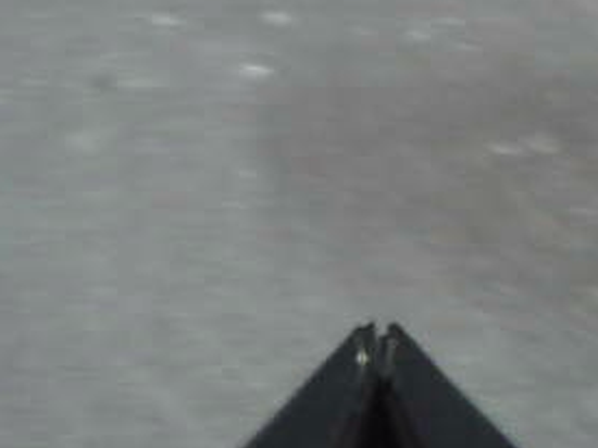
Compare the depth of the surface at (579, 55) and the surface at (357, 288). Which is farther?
The surface at (579, 55)
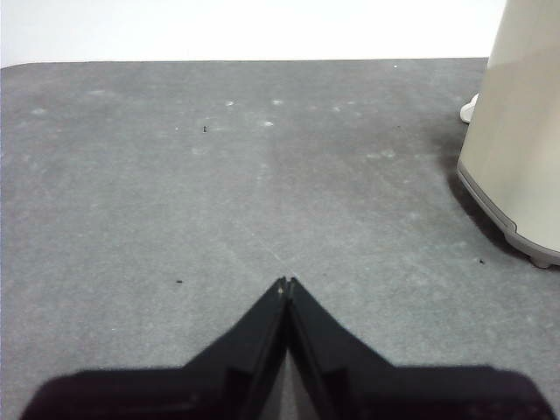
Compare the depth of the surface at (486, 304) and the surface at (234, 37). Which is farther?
The surface at (234, 37)
